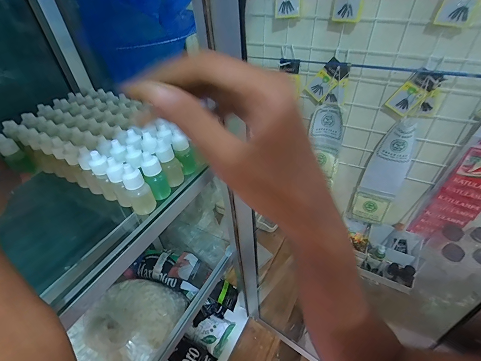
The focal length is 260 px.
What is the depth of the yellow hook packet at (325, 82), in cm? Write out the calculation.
Endpoints: (349, 63), (313, 99)
Actual span ≈ 11.7 cm
Span in pixels = √((349 − 313)² + (99 − 63)²) = 51 px
Depth = focal length × actual span ÷ span in pixels = 260 × 11.7 ÷ 51 = 59.6 cm
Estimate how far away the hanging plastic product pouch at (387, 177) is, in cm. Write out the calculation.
Endpoints: (413, 118), (362, 221)
Actual span ≈ 30.1 cm
Span in pixels = √((413 − 362)² + (221 − 118)²) = 115 px
Depth = focal length × actual span ÷ span in pixels = 260 × 30.1 ÷ 115 = 68.1 cm
